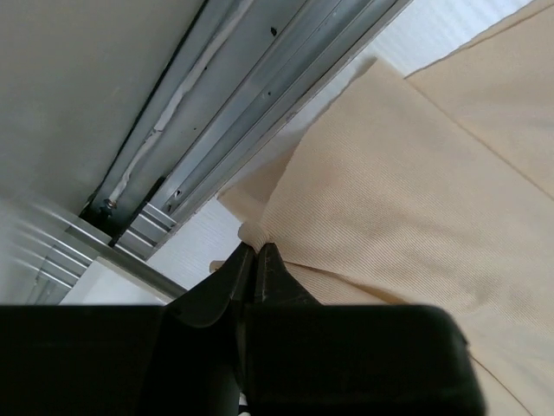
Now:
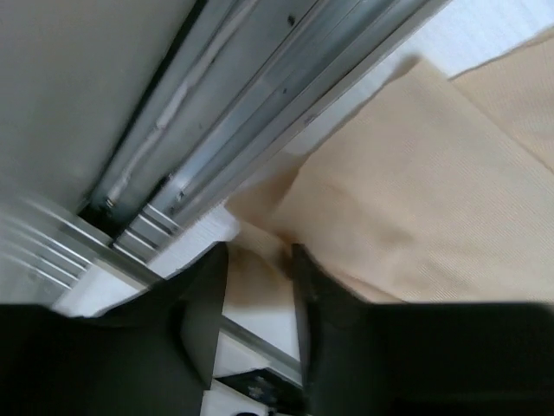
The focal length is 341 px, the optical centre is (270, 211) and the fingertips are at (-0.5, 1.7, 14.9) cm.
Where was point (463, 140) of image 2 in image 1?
[421, 129]
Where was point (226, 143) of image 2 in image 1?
[217, 143]
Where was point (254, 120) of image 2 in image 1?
[242, 120]
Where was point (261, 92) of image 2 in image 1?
[248, 95]
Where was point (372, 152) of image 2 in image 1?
[345, 142]
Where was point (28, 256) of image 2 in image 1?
[34, 258]
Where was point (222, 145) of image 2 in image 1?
[213, 145]
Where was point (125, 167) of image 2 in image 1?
[126, 170]
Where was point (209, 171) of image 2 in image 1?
[203, 168]
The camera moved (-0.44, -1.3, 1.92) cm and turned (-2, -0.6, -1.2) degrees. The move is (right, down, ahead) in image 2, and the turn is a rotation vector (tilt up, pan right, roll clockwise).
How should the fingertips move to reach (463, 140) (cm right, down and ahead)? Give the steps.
Same point in image 1: (421, 129)
Lens distortion: small
Without the rotation = (421, 129) rotated by (2, 0.6, 1.2) degrees = (429, 119)
Disparity in x = 429 - 463 = -34 px
Pixels from centre = 429 - 270 = 159 px
Depth = (focal length * move right - pixels from centre * move ahead) / disparity = (341 * (-0.44) - 159 * 1.92) / (-34) = (-150.04 - 305.28) / (-34) = -455.32 / (-34) = 13.4 cm
Right of the camera = (x - centre x) * depth / focal length = (463 - 270) * 13.4 / 341 = 7.6 cm
Down from the camera = (y - centre y) * depth / focal length = (140 - 211) * 13.4 / 341 = -2.8 cm
Offset = (right, down, depth) - fingertips = (7.6, -2.8, 13.4) - (-0.5, 1.7, 14.9) = (8.1, -4.5, -1.5) cm
Between the fingers? no
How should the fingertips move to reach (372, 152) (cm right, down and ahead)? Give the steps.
Same point in image 1: (345, 142)
Lens distortion: small
Without the rotation = (345, 142) rotated by (2, 0.6, 1.2) degrees = (351, 131)
Disparity in x = 351 - 372 = -21 px
Pixels from centre = 351 - 270 = 81 px
Depth = (focal length * move right - pixels from centre * move ahead) / disparity = (341 * (-0.44) - 81 * 1.92) / (-21) = (-150.04 - 155.52) / (-21) = -305.56 / (-21) = 14.6 cm
Right of the camera = (x - centre x) * depth / focal length = (372 - 270) * 14.6 / 341 = 4.4 cm
Down from the camera = (y - centre y) * depth / focal length = (152 - 211) * 14.6 / 341 = -2.5 cm
Offset = (right, down, depth) - fingertips = (4.4, -2.5, 14.6) - (-0.5, 1.7, 14.9) = (4.9, -4.2, -0.3) cm
Between the fingers? no
